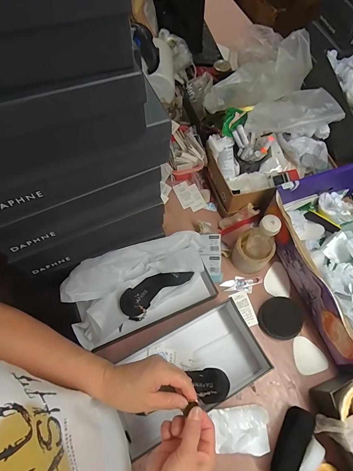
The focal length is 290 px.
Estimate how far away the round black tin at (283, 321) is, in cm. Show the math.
Opposite edges: (257, 317), (304, 317)
True span ≈ 10.6 cm
Span in pixels = 304 - 257 = 47 px
Distance = focal length · true span / span in pixels = 290 · 10.6 / 47 = 65.4 cm
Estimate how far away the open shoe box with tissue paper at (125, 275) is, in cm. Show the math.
Opposite edges: (60, 301), (201, 240)
True span ≈ 33.0 cm
Span in pixels = √((201 - 60)² + (301 - 240)²) = 154 px
Distance = focal length · true span / span in pixels = 290 · 33.0 / 154 = 62.1 cm
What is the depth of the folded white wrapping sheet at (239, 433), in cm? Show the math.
Opposite edges: (209, 415), (268, 415)
True span ≈ 11.6 cm
Span in pixels = 268 - 209 = 59 px
Distance = focal length · true span / span in pixels = 290 · 11.6 / 59 = 57.0 cm
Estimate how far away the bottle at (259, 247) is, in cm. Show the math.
Opposite edges: (278, 217), (238, 270)
True span ≈ 14.8 cm
Span in pixels = √((278 - 238)² + (270 - 217)²) = 66 px
Distance = focal length · true span / span in pixels = 290 · 14.8 / 66 = 65.0 cm
